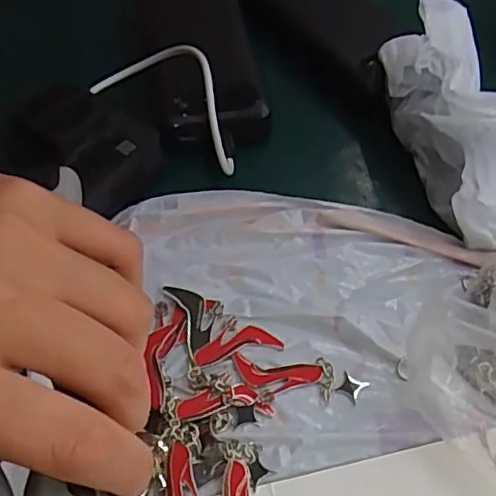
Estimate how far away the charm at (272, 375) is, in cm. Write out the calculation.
Endpoints: (232, 363), (322, 376)
Actual size ≈ 4.6 cm
Size in pixels = sqrt((322 - 232)^2 + (376 - 363)^2) = 91 px
Focal length ≈ 580 px
Depth = focal length * actual size / size in pixels = 580 * 4.6 / 91 = 29.3 cm
